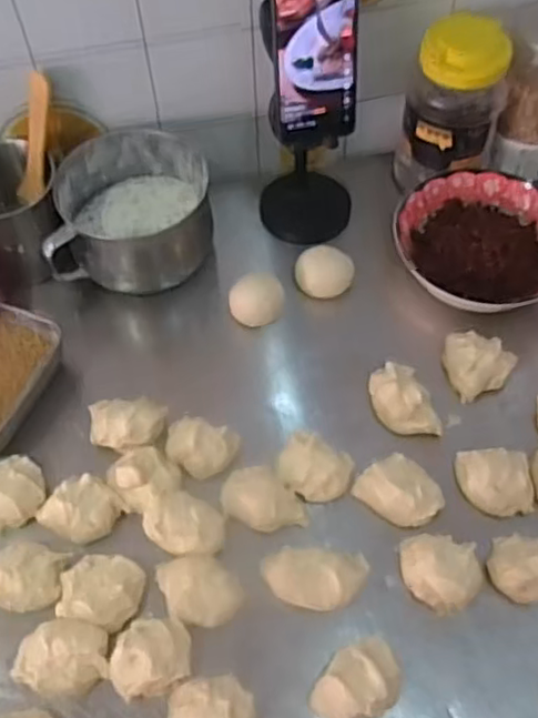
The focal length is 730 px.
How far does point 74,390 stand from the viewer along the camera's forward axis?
0.694 metres

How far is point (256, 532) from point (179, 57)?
45.2cm

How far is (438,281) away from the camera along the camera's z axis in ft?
2.346

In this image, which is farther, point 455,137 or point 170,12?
point 455,137

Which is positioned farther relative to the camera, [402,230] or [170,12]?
[402,230]

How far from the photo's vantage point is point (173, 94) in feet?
2.433

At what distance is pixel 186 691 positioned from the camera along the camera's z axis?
0.512 metres

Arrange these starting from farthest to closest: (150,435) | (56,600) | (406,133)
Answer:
1. (406,133)
2. (150,435)
3. (56,600)

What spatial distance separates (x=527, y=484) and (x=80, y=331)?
18.40 inches

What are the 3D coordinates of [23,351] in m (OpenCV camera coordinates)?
(-0.226, -0.007, 0.677)

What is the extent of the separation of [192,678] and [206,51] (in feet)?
1.835

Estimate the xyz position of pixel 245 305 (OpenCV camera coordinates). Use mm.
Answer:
(-22, -52, 714)

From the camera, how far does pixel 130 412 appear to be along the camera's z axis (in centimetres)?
63.1

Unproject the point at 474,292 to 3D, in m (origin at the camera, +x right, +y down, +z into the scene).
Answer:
(0.198, -0.064, 0.700)

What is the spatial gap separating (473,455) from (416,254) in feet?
0.725

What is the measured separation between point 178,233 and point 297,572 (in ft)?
1.131

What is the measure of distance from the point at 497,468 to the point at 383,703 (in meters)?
0.211

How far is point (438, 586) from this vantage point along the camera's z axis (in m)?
0.551

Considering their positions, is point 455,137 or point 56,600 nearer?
point 56,600

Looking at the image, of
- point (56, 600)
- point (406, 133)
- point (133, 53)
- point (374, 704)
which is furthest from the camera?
point (406, 133)

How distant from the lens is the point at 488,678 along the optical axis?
55.4cm

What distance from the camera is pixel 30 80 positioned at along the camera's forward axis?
2.244 feet

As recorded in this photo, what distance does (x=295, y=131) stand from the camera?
707 mm
